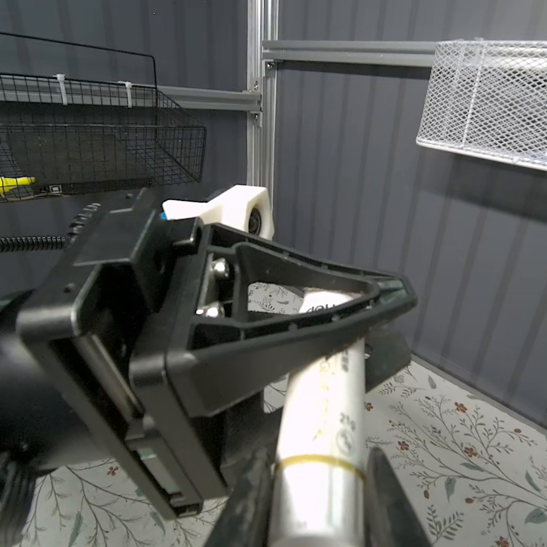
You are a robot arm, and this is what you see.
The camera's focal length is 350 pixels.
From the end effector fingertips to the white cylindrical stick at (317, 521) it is 1.5 cm.
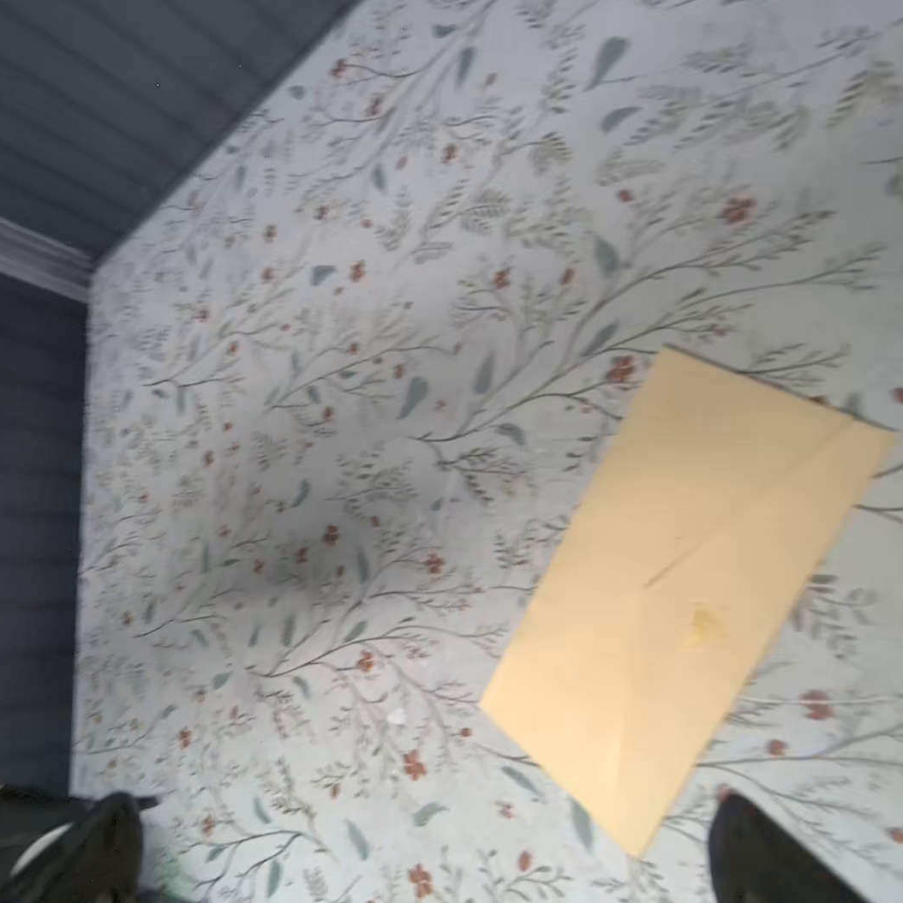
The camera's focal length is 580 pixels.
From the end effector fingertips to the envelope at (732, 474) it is 24.4 cm.
